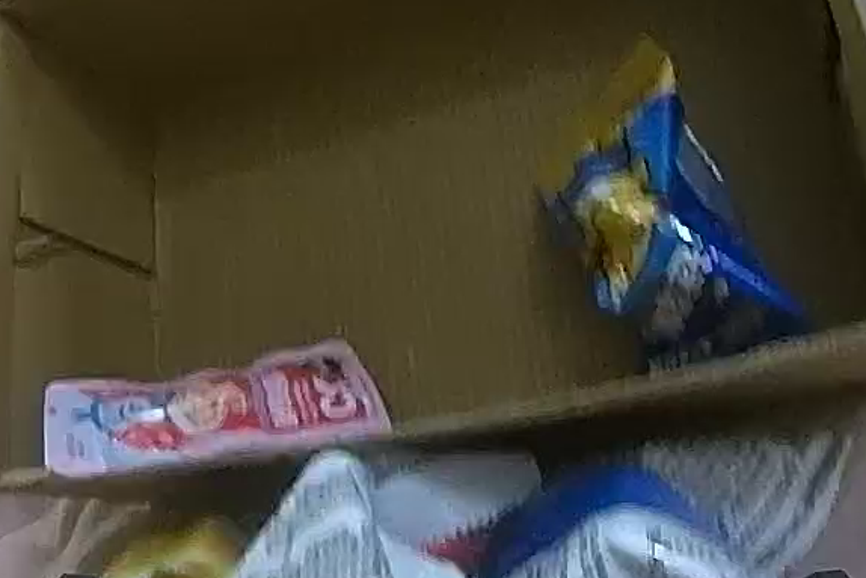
> What is the longest dimension of the flat pink packet?
about 4.3 in
> So which is further, the open cardboard box or the blue-and-yellow snack bag?
the open cardboard box
> What's the spatial distance between the open cardboard box at x=68, y=174 and the blue-and-yellow snack bag at x=664, y=234?
about 8.8 in
